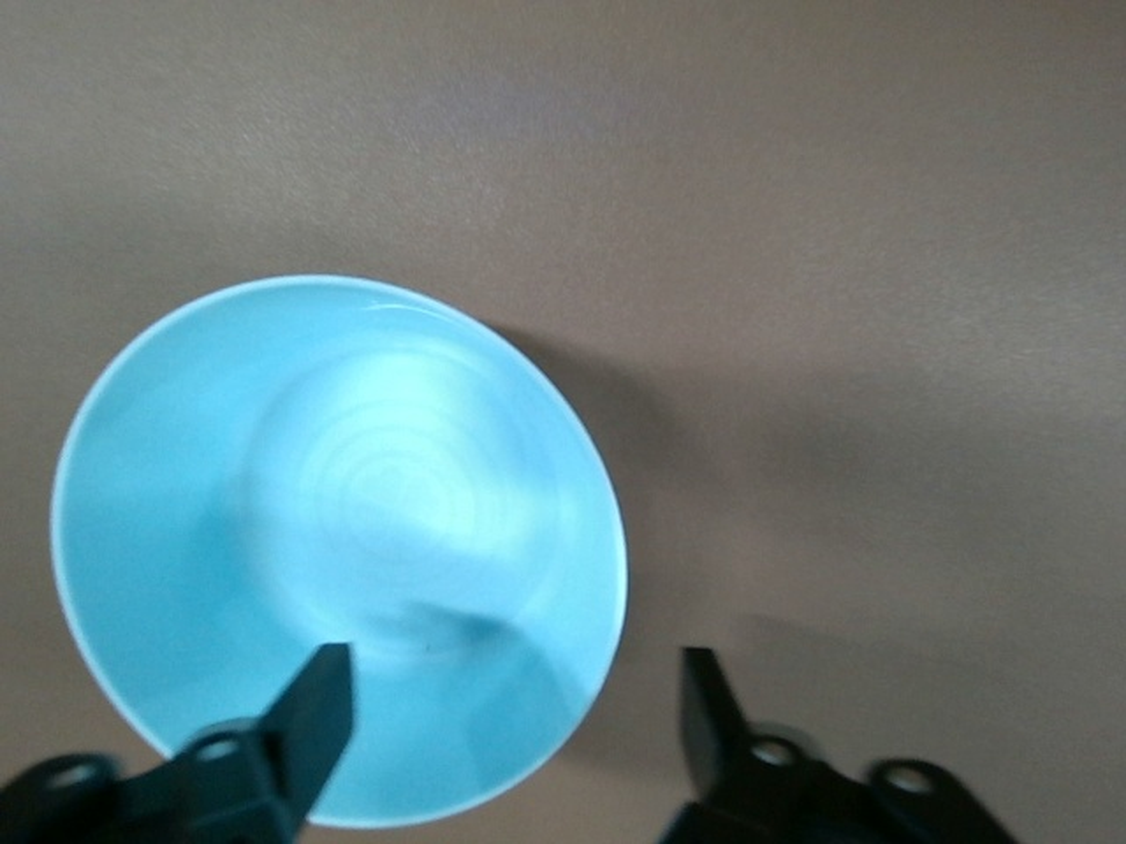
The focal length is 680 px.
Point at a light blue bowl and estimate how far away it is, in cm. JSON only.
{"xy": [319, 458], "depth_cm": 17.3}
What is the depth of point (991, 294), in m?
0.167
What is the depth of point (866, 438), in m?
0.175
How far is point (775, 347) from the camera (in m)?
0.172
